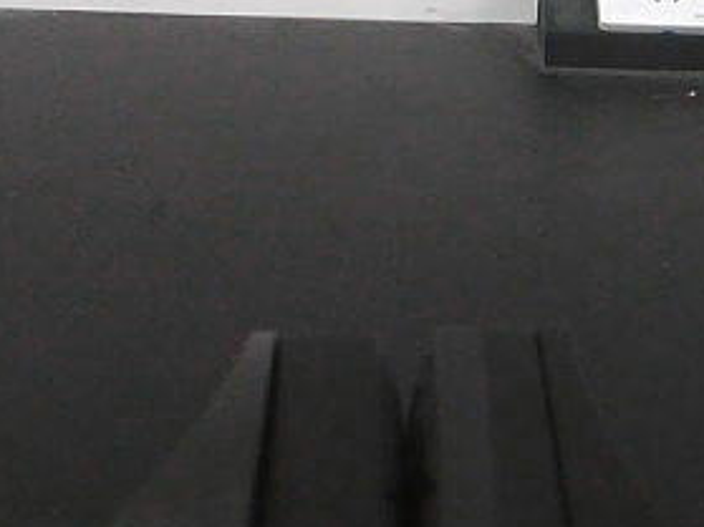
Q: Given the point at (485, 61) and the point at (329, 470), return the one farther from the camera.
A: The point at (485, 61).
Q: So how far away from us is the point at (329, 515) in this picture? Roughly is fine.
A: 9 cm.
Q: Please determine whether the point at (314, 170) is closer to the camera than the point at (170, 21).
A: Yes.
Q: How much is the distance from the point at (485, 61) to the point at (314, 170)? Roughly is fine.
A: 18 cm.
